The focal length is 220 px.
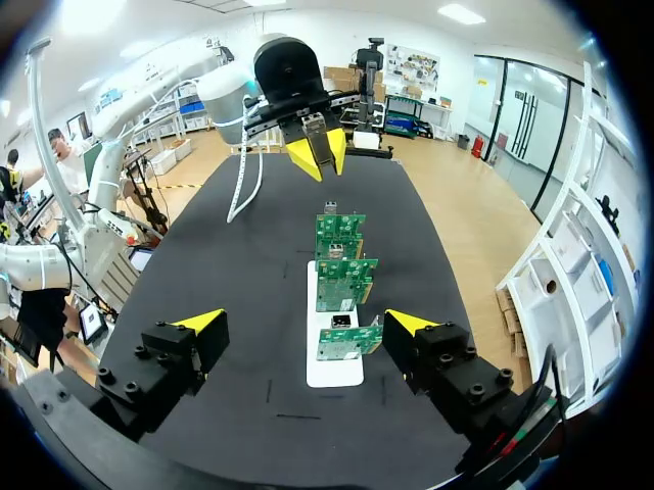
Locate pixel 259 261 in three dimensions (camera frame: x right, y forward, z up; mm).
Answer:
(-105, 407, -45)

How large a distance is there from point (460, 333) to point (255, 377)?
28.4 centimetres

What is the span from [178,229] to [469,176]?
332.8 cm

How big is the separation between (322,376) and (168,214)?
2.09m

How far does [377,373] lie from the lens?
0.845 feet

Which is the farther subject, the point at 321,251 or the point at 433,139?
the point at 433,139

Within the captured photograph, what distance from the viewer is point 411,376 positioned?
0.231 feet

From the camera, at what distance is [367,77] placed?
181.8 cm

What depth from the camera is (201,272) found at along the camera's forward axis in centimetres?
38.4

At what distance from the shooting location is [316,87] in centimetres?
20.2

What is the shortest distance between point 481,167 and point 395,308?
3.84m

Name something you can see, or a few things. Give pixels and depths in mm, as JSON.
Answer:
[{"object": "module", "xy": [342, 227], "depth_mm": 290}, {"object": "boards", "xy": [342, 273], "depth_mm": 243}]

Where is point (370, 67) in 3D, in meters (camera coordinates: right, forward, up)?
(0.610, 1.729, 1.842)

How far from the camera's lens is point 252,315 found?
0.33 metres

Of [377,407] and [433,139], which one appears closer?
[377,407]

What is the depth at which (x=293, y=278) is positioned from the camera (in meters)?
0.38

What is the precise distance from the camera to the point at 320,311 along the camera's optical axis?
0.31m
